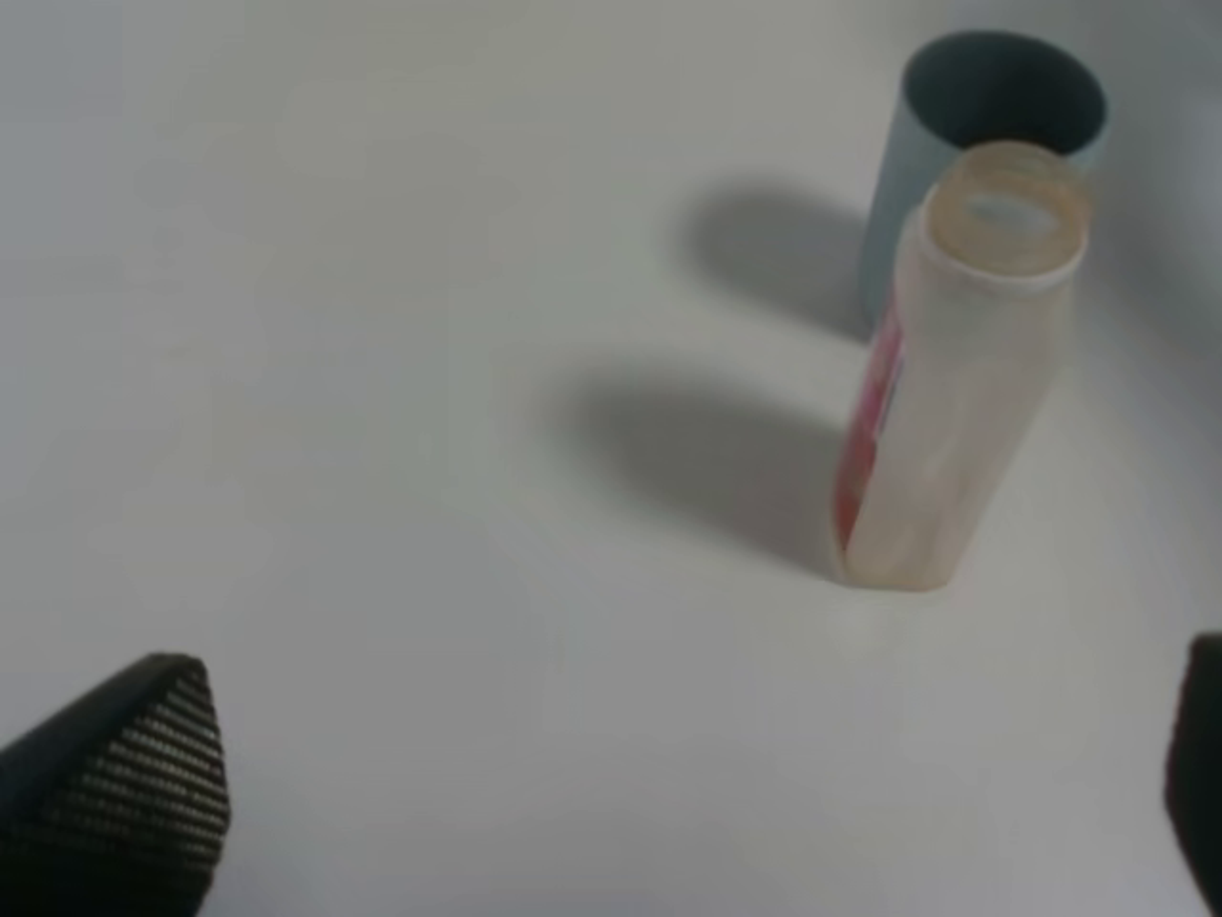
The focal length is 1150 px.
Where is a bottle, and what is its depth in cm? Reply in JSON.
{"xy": [974, 329], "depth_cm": 30.8}
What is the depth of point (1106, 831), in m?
0.34
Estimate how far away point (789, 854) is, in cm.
33.3
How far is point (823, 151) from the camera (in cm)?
52.5
